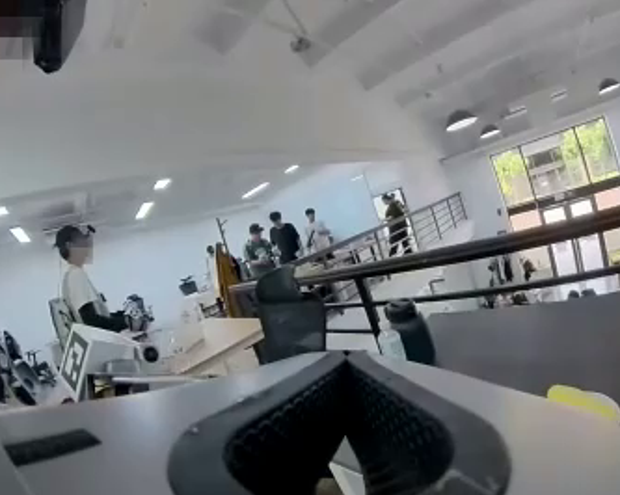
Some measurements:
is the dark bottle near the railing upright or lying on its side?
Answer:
upright, looking tilted with the camera
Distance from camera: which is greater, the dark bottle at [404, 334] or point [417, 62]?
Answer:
Point [417, 62].
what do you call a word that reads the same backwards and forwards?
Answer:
a palindrome
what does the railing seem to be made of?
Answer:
it looks like dark painted metal.
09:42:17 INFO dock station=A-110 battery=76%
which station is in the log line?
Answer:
A-110
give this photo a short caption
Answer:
people in a bright, open workspace
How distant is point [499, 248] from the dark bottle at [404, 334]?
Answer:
Roughly 1.8 feet.
